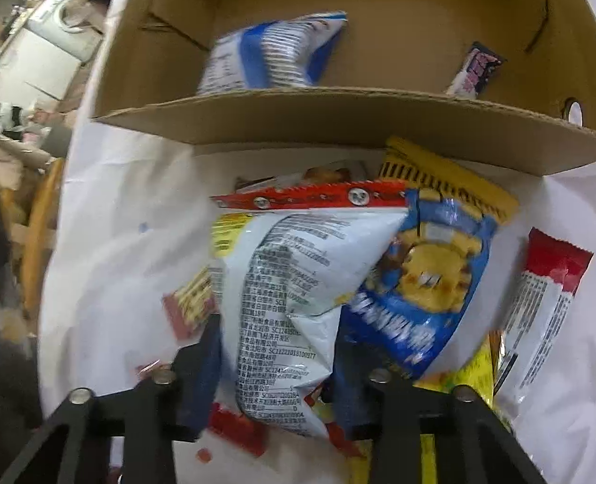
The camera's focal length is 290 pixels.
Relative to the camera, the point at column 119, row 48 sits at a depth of 13.6 cm.
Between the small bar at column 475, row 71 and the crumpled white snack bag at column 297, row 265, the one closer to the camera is the crumpled white snack bag.
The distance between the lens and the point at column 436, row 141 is 12.2 cm.
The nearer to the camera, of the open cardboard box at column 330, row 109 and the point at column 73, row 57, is the open cardboard box at column 330, row 109.
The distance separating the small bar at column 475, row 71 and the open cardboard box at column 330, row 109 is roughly 11.8 cm.
